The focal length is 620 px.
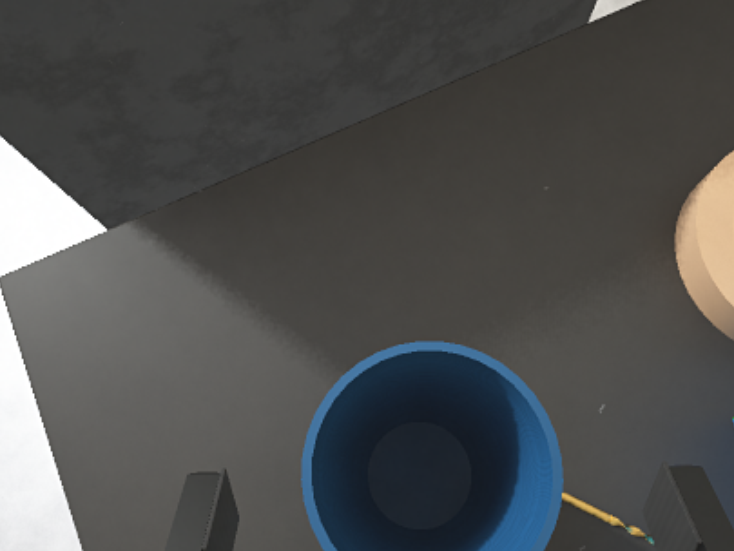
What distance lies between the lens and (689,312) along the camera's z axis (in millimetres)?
307

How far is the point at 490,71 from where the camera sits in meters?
0.359

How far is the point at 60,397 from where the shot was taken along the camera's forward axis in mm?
309

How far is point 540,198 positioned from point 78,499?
0.907ft

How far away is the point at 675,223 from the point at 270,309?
0.217 m

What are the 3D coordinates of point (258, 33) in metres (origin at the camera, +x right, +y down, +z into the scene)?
(-0.084, -0.187, 0.487)

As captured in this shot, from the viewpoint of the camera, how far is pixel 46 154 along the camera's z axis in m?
0.502

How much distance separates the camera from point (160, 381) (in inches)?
12.16

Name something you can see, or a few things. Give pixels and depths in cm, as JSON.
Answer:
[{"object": "cup", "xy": [432, 477], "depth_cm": 28.3}]

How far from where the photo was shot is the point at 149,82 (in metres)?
0.483

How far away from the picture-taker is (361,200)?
1.102 ft

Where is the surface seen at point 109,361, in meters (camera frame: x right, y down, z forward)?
(-0.130, 0.044, 0.314)

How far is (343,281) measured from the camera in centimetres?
32.1
